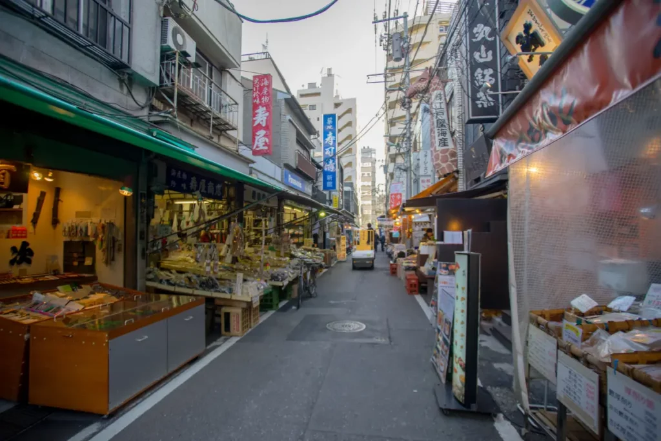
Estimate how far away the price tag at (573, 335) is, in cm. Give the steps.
Opposite edges: (564, 319), (579, 347)
Real size ≈ 29.6 cm
Size in the image = √((579 - 564)² + (347 - 319)²) = 32 px
Focal length ≈ 310 px
Distance = focal length × real size / size in the image = 310 × 29.6 / 32 = 286.8 cm
